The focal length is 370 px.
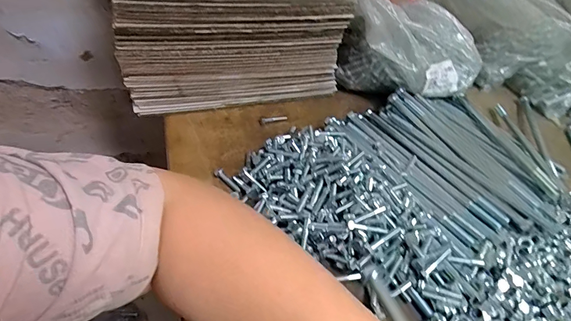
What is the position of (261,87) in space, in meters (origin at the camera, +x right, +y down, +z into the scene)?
(-0.040, -0.123, 0.633)

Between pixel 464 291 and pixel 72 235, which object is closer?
pixel 72 235

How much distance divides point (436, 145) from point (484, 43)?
1.064ft

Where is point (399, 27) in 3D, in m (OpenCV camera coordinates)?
(0.178, -0.209, 0.586)

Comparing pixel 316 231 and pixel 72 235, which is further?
pixel 316 231

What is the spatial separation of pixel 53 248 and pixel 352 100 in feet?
1.92

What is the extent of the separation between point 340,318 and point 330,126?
1.300ft

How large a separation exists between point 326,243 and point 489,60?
56.4cm

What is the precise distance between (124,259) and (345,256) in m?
0.27

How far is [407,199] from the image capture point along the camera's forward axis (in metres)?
0.46

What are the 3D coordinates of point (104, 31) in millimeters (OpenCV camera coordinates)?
(-321, -230, 666)

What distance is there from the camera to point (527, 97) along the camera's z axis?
0.75 metres

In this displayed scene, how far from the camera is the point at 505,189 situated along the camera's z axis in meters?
0.50

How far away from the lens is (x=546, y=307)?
0.40 m

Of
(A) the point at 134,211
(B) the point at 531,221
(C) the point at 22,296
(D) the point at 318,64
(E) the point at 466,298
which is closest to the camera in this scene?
(C) the point at 22,296

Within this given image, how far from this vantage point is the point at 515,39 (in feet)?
2.33

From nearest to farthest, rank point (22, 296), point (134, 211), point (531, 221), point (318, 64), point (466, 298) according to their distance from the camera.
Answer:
point (22, 296), point (134, 211), point (466, 298), point (531, 221), point (318, 64)

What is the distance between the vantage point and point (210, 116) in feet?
2.00

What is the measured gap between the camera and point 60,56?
67.7 centimetres

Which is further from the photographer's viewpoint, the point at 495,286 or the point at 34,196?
the point at 495,286

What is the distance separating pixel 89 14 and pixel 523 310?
740mm

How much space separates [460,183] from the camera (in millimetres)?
513

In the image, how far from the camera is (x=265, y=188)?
499 mm
